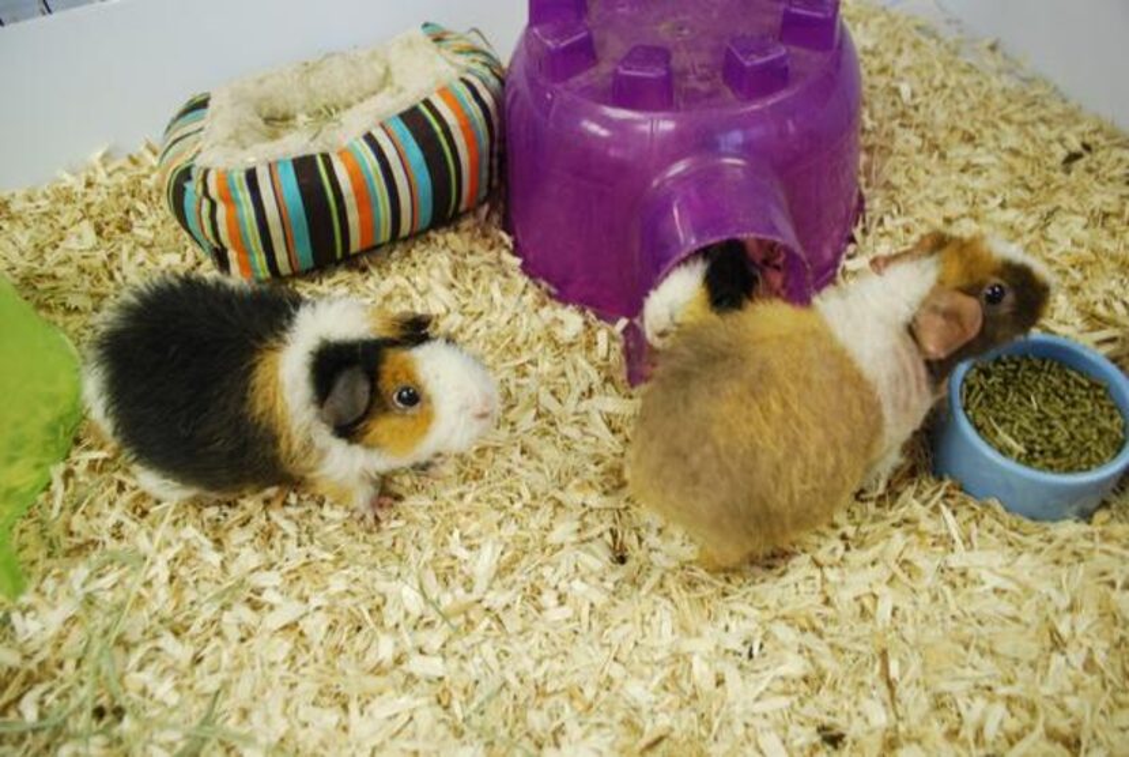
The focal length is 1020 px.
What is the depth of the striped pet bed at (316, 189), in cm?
68.5
